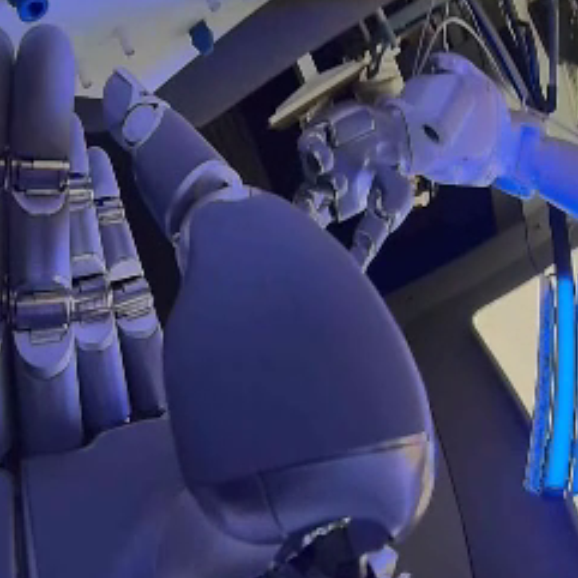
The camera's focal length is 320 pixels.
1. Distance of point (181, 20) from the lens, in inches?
Point (181, 20) sits 8.6 inches from the camera.
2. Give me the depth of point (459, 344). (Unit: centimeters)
Relative to the camera, point (459, 344) sits at a depth of 223.4 centimeters.
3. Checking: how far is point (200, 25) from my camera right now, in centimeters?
Point (200, 25) is at a depth of 24.2 centimeters.
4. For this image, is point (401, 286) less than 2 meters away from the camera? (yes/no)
No
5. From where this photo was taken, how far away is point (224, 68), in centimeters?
Relative to the camera, point (224, 68) sits at a depth of 41.0 centimeters.
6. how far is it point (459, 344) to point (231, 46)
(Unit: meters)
The distance separating point (459, 344) and point (231, 46) is roughly 2.348 meters.
